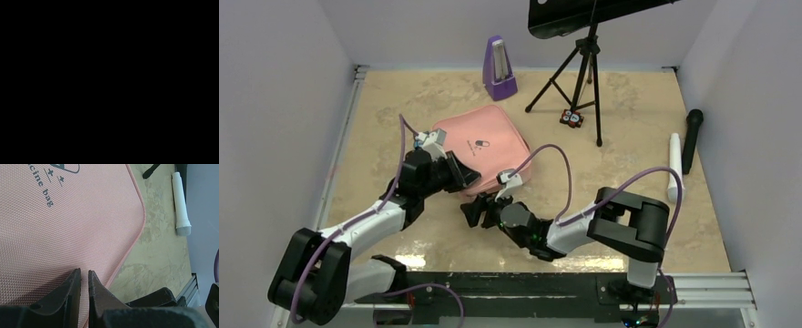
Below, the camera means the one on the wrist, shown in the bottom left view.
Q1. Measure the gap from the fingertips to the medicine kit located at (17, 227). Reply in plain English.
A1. Estimated at 6.6cm.

